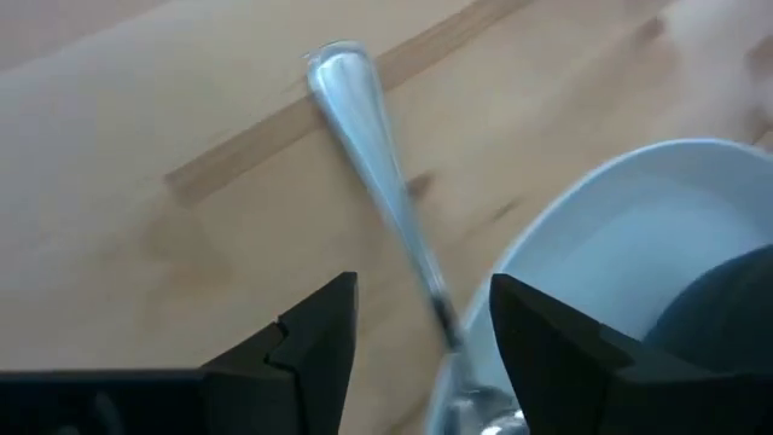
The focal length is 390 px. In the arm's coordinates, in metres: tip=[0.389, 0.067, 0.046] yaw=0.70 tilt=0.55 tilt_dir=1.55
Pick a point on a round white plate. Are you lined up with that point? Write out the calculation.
Round white plate: at (667, 212)
Spot straight below the gripper: (379, 278)
Error right in the image: about 0.142 m
Error up in the image: about 0.028 m
Image right, in the arm's axes = (cos(yaw), sin(yaw)) = (cos(0.70), sin(0.70)) = (0.765, 0.644)
Image up, in the arm's axes = (-sin(yaw), cos(yaw)) = (-0.644, 0.765)
Move = error right * image right + error up * image up = 0.142 * (0.765, 0.644) + 0.028 * (-0.644, 0.765) = (0.091, 0.113) m
Goal = tip + move = (0.389, 0.067) + (0.091, 0.113) = (0.480, 0.180) m
Distance to move = sqrt(0.091^2 + 0.113^2) = 0.145 m
Lined up (within 0.02 m)? 0.145 >= 0.02, so no
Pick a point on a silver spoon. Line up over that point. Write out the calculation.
Silver spoon: at (481, 409)
Spot straight below the gripper: (379, 278)
Error right in the image: about 0.028 m
Error up in the image: about -0.043 m
Image right, in the arm's axes = (cos(yaw), sin(yaw)) = (cos(0.70), sin(0.70)) = (0.765, 0.644)
Image up, in the arm's axes = (-sin(yaw), cos(yaw)) = (-0.644, 0.765)
Move = error right * image right + error up * image up = 0.028 * (0.765, 0.644) + (-0.043) * (-0.644, 0.765) = (0.049, -0.015) m
Goal = tip + move = (0.389, 0.067) + (0.049, -0.015) = (0.438, 0.052) m
Distance to move = sqrt(0.049^2 + (-0.015)^2) = 0.051 m
Already lined up (within 0.02 m)? 0.051 >= 0.02, so no
